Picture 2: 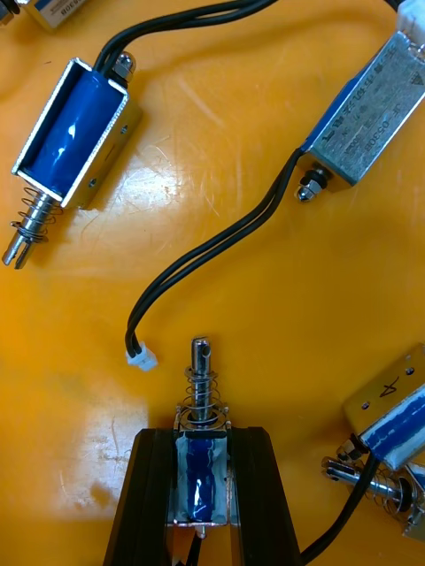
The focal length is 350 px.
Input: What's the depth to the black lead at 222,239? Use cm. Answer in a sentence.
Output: Along the camera's viewing axis, the black lead at 222,239 is 7.2 cm out.
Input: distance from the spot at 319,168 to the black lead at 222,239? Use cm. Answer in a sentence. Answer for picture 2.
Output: The segment joining the spot at 319,168 and the black lead at 222,239 has a length of 2.8 cm.
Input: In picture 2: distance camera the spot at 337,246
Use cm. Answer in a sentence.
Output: The camera is separated from the spot at 337,246 by 9.3 cm.
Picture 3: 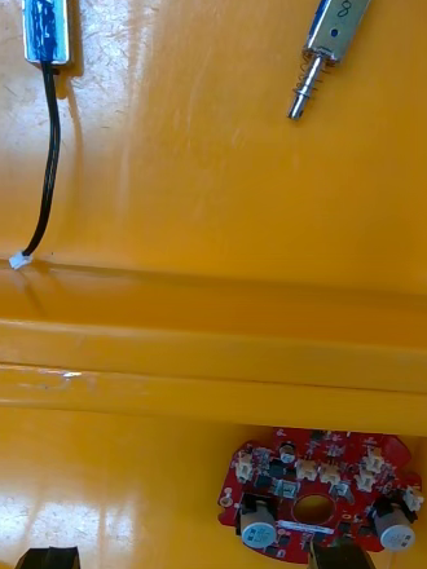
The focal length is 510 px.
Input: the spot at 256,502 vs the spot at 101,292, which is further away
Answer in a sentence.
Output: Of the spot at 256,502 and the spot at 101,292, the more remote from the camera is the spot at 256,502.
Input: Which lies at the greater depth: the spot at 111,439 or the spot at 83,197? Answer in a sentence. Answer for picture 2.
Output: When the spot at 111,439 and the spot at 83,197 are compared by camera distance, the farther is the spot at 111,439.
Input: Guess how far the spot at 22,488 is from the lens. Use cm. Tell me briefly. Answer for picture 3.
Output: The spot at 22,488 is at a depth of 23.4 cm.
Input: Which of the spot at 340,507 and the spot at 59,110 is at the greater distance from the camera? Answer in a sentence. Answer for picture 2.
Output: Ranking the spot at 340,507 and the spot at 59,110 by depth, the farther comes out as the spot at 340,507.
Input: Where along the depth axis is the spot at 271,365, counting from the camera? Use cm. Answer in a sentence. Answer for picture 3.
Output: By my estimate, the spot at 271,365 is 16.0 cm from the camera.
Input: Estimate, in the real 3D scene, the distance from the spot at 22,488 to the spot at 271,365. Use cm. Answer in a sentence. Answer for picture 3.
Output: Measured in 3D, the distance from the spot at 22,488 to the spot at 271,365 is 15.0 cm.
